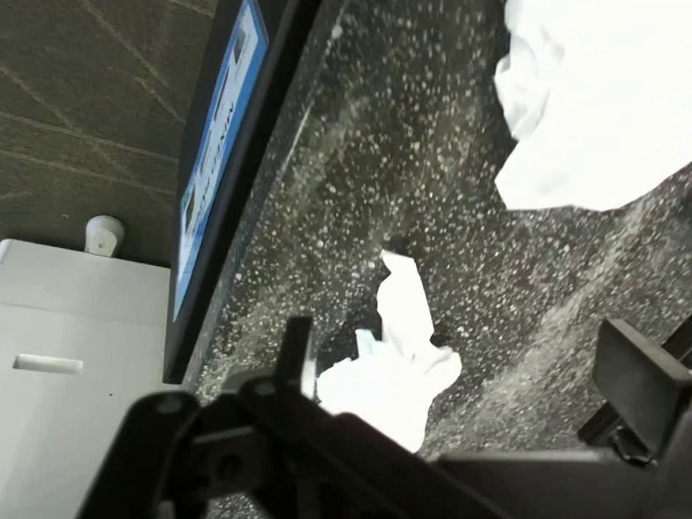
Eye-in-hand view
Q: Estimate depth: the carpet near (16,151).
A: 1.04 metres
Q: What's the z-distance of point (509,341) from the camera?
A: 0.34 metres
Q: what's the gap in depth from point (298,268) to point (533,363)
A: 0.09 metres
Q: Determine whether point (690,381) or point (352,231) is closer to the camera.
A: Point (690,381)
